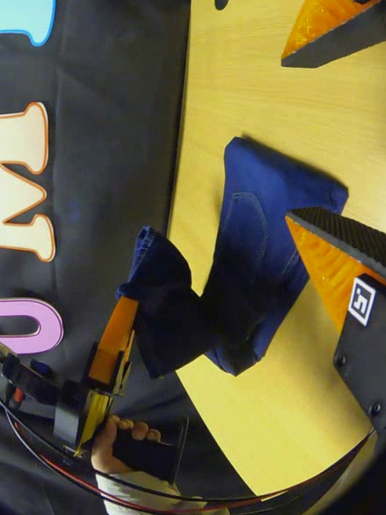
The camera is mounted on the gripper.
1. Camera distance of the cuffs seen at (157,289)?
The scene depth at the cuffs seen at (157,289) is 16.4 inches.
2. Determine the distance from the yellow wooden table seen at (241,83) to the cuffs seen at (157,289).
Measured in 3D, the distance from the yellow wooden table seen at (241,83) to the cuffs seen at (157,289) is 14.5 inches.
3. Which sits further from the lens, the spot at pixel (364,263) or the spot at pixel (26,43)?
Out of the spot at pixel (26,43) and the spot at pixel (364,263), the one further from the camera is the spot at pixel (26,43).
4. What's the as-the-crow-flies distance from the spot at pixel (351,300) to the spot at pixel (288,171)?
The actual distance between the spot at pixel (351,300) and the spot at pixel (288,171) is close to 11.1 inches.
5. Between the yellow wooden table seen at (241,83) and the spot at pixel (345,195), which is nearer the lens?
Between the spot at pixel (345,195) and the yellow wooden table seen at (241,83), the one more in the foreground is the spot at pixel (345,195).
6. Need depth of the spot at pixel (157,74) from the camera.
The spot at pixel (157,74) sits 19.6 inches from the camera.
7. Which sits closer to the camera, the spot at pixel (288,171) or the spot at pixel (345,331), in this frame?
Of the spot at pixel (288,171) and the spot at pixel (345,331), the one in front from the camera's view is the spot at pixel (345,331).
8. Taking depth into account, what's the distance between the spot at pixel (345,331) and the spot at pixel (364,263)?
The distance separating the spot at pixel (345,331) and the spot at pixel (364,263) is roughly 1.1 inches.
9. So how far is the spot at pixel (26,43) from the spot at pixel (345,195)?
The spot at pixel (26,43) and the spot at pixel (345,195) sit about 26.2 inches from each other.
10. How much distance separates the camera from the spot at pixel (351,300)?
The depth of the spot at pixel (351,300) is 3.6 inches.
